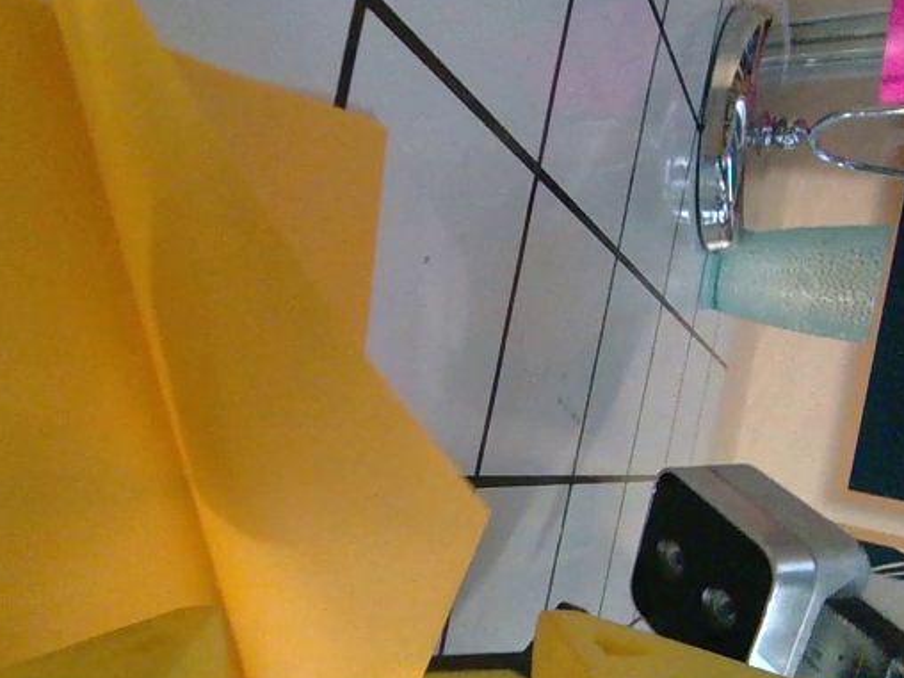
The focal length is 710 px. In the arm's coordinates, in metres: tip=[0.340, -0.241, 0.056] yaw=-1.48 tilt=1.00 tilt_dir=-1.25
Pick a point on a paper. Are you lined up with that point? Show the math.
Paper: pixel (146, 422)
Where the gripper would land if lowered straight down: (150, 551)
Offset right in the image ≈ 0.002 m
Offset up in the image ≈ 0.022 m
Image right, in the arm's axes = (cos(yaw), sin(yaw)) = (cos(-1.48), sin(-1.48)) = (0.091, -0.996)
Image up, in the arm's axes = (-sin(yaw), cos(yaw)) = (0.996, 0.091)
Move = offset right × image right + offset up × image up = 0.002 × (0.091, -0.996) + 0.022 × (0.996, 0.091) = (0.022, 0.000) m
Goal = tip + move = (0.340, -0.241) + (0.022, 0.000) = (0.362, -0.241) m
Length of the move = √(0.022² + 0.000²) = 0.022 m
Lined up (within 0.02 m)? 0.022 ≥ 0.02, so no
